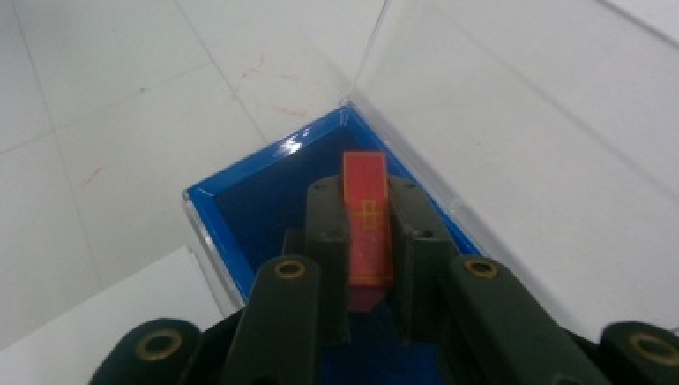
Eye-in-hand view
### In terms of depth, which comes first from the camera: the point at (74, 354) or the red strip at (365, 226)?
red strip at (365, 226)

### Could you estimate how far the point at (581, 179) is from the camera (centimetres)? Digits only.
18

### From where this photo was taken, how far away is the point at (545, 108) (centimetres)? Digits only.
20

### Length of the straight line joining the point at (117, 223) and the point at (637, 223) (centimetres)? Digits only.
23

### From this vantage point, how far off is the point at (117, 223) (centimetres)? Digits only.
17

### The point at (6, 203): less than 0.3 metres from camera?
yes

